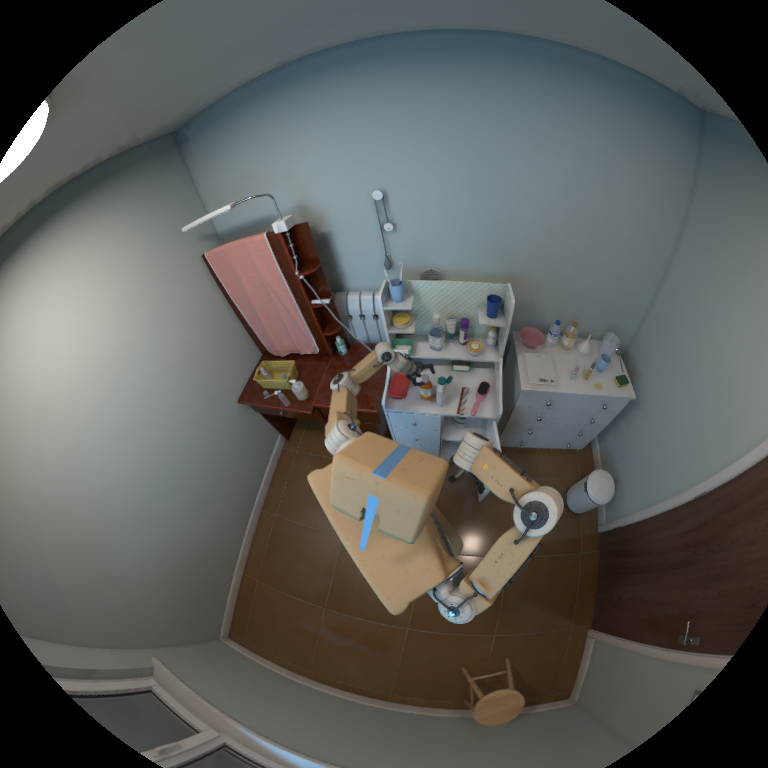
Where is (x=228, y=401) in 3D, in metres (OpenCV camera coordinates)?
(-1.068, 0.120, 1.620)

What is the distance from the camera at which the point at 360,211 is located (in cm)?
113.4

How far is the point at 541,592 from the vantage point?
4.003 feet

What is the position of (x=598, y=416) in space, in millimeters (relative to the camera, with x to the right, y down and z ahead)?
(1381, 209, 1324)

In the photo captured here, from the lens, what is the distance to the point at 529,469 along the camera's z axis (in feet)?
5.88

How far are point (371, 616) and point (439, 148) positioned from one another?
8.765 ft

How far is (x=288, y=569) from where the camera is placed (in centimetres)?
160.8

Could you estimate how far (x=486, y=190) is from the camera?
3.006 ft

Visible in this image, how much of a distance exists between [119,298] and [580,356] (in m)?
2.52

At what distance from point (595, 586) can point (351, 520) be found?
6.790 feet

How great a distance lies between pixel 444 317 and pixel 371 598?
1883 millimetres

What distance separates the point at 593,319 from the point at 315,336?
1.79 m

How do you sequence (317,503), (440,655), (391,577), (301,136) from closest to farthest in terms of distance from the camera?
(391,577)
(301,136)
(440,655)
(317,503)

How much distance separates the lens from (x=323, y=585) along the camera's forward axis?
1.52 m

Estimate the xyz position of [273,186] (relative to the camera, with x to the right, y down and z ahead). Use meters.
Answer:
(-0.577, -1.032, 1.044)

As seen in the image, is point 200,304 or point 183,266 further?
point 200,304

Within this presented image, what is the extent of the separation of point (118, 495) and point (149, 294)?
3.382 ft

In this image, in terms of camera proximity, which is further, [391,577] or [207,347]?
[207,347]

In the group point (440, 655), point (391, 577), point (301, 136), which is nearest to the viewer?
point (391, 577)

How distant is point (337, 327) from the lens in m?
1.54

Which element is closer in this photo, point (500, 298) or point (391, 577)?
point (391, 577)

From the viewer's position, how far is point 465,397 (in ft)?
4.56

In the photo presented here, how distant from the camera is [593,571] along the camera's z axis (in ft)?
3.87
